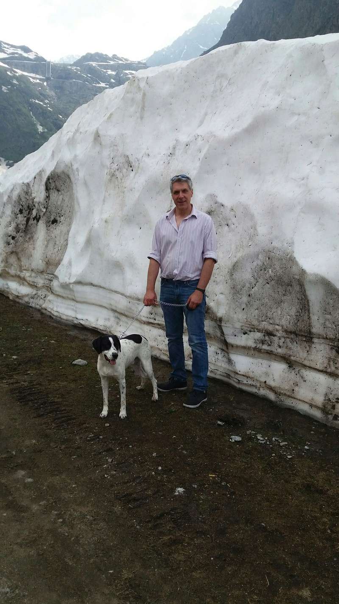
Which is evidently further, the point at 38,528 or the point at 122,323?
the point at 122,323

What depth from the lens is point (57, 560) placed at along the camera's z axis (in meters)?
2.44

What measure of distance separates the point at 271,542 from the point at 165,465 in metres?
1.01

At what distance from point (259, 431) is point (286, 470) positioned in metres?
0.61

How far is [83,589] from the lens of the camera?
89.1 inches

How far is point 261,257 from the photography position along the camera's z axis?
15.7 feet

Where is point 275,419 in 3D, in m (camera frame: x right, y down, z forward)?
(1.02, 1.12, 4.24)

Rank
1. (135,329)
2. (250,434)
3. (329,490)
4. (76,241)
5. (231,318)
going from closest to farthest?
(329,490) → (250,434) → (231,318) → (135,329) → (76,241)

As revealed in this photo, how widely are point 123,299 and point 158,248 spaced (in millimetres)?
1990

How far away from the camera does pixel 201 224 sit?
429 centimetres

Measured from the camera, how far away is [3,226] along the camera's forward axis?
924 cm

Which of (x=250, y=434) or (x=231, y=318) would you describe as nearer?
(x=250, y=434)

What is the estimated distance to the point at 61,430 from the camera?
12.9 feet

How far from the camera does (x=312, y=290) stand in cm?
431

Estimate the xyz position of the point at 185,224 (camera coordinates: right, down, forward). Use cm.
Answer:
(16, -75, 432)

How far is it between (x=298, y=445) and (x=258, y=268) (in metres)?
1.88

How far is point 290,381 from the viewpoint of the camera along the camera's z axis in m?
4.45

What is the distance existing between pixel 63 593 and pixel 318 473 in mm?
2038

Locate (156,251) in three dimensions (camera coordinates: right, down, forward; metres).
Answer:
(-0.13, -0.52, 4.57)

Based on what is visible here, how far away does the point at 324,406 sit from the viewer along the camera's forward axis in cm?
415

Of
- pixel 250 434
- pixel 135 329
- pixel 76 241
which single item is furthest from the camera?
pixel 76 241

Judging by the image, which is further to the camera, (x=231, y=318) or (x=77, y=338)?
(x=77, y=338)

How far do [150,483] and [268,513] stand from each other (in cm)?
84
